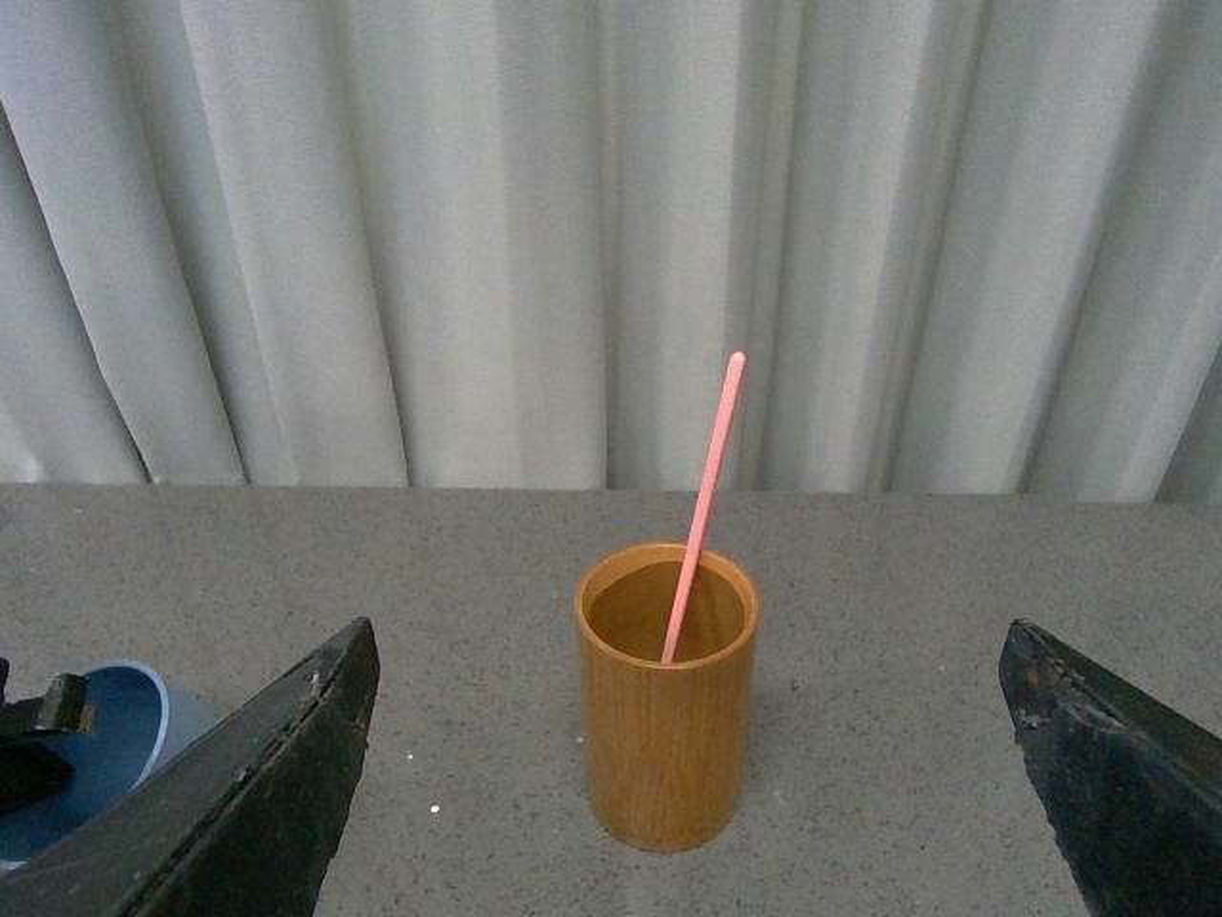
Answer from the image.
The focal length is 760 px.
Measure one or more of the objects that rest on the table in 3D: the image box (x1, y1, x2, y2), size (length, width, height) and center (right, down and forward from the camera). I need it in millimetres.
brown cup: [577, 543, 760, 852]; [78, 75, 129]; [25, 121, 366] mm

